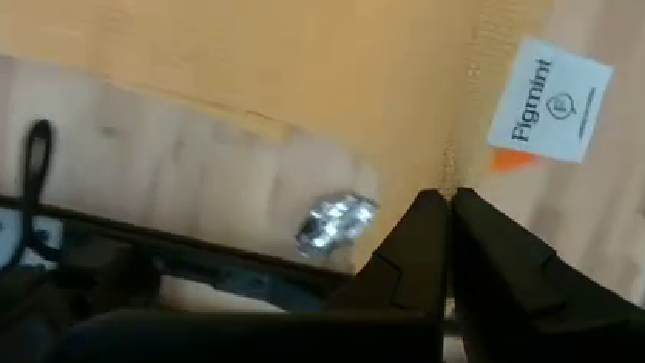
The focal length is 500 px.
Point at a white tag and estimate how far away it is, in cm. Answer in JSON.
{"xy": [543, 122], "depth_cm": 33.4}
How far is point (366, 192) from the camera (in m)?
0.339
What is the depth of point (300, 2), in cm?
31.8
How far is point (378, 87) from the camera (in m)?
0.328
